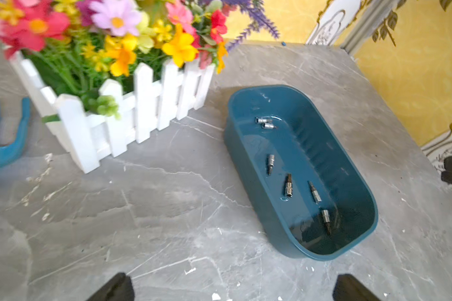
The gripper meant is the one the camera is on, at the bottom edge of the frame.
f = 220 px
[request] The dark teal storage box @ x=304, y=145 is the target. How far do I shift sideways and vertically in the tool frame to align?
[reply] Right by 13.2 centimetres, down by 6.6 centimetres.
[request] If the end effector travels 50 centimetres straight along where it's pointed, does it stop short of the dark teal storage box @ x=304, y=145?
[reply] No.
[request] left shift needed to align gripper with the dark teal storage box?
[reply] No.
